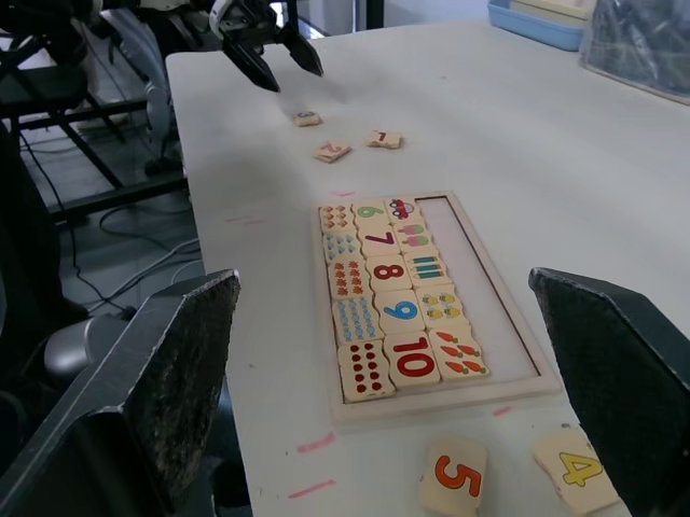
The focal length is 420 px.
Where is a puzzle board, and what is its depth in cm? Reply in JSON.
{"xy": [425, 331], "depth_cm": 26.1}
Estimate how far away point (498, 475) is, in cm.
19.8
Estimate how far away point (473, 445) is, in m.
0.207
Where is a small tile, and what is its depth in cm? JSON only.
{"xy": [408, 352], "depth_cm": 24.9}
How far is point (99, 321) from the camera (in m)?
0.425
